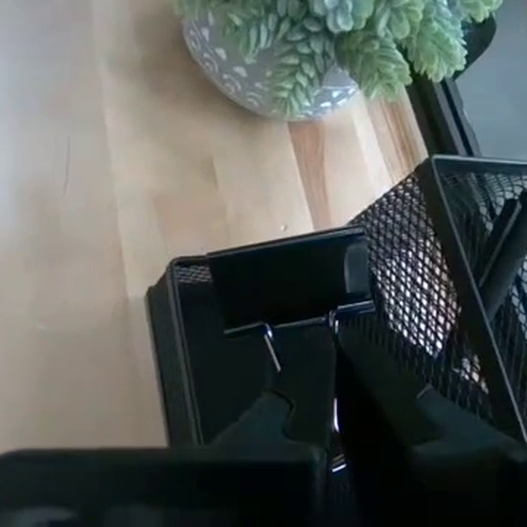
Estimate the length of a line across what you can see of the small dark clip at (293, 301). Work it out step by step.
Real size ~ 3.5 cm
Edge pixels: (222, 316), (370, 287)
Size in the image = sqrt((370 - 222)**2 + (316 - 287)**2) = 151 px
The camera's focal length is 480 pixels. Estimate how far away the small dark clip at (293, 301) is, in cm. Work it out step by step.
Depth = focal length * real size / size in the image = 480 * 3.5 / 151 = 11.1 cm
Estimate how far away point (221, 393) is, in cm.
15.1
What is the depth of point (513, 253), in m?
0.140
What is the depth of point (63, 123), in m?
0.179
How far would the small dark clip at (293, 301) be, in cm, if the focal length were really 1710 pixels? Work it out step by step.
Depth = focal length * real size / size in the image = 1710 * 3.5 / 151 = 39.6 cm
